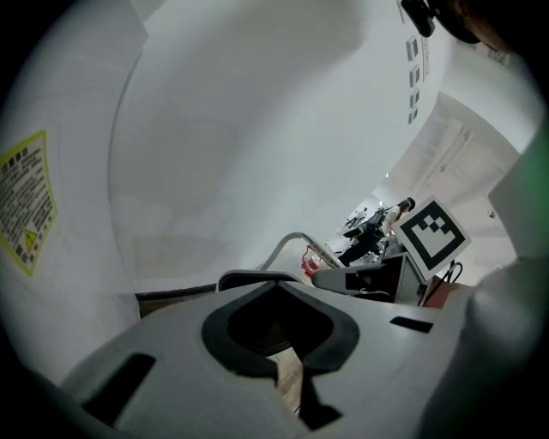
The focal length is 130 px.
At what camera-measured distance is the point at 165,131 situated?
130 millimetres

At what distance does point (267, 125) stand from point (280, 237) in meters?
0.462

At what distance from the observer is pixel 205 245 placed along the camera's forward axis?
1.190ft

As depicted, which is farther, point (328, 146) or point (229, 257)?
point (229, 257)

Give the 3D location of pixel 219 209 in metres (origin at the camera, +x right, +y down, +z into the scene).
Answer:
(-0.132, -0.021, 0.296)

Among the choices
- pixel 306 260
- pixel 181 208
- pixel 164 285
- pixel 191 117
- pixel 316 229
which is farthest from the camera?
pixel 316 229

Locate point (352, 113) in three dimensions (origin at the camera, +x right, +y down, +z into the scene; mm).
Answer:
(213, -287, 265)

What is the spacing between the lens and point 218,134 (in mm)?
178

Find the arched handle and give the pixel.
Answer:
(290,244)

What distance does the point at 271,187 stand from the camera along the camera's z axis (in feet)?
1.092

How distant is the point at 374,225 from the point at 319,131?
226.0 cm

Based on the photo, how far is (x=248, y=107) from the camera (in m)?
0.169

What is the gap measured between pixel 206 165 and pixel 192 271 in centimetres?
42.1

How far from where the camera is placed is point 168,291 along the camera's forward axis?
17.61 inches

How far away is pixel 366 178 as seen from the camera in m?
0.619

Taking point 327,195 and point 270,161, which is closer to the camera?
point 270,161

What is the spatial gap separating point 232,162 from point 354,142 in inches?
15.89

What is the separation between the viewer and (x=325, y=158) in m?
0.351
